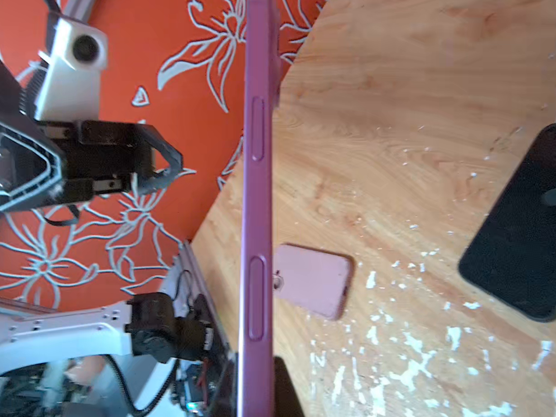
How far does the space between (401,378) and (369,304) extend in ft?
0.240

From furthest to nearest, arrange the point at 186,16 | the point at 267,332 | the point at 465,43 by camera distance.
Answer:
the point at 186,16 → the point at 465,43 → the point at 267,332

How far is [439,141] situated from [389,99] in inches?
4.51

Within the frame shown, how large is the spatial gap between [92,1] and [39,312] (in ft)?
2.187

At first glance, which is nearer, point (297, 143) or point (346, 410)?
point (346, 410)

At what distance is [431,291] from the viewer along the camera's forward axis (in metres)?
0.315

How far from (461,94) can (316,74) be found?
0.326 meters

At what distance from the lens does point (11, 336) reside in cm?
38.7

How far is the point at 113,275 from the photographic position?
0.759 metres

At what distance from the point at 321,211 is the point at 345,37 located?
35.0cm

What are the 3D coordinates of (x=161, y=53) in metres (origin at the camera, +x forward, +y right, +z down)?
(0.637, -0.257, -0.316)

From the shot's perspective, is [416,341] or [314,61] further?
[314,61]

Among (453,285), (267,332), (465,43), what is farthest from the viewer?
(465,43)

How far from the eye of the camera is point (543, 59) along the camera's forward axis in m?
0.319

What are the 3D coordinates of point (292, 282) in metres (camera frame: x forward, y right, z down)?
(0.445, 0.018, 0.099)

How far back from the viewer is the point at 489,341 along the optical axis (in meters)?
0.268

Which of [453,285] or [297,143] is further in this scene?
[297,143]

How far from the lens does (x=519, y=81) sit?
32.8 centimetres

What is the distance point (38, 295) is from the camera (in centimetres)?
69.3

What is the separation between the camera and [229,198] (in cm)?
70.8

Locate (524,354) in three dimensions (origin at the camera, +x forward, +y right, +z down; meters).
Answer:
(0.250, 0.186, 0.103)

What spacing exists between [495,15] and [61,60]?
18.34 inches

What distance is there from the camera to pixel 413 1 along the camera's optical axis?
1.622ft
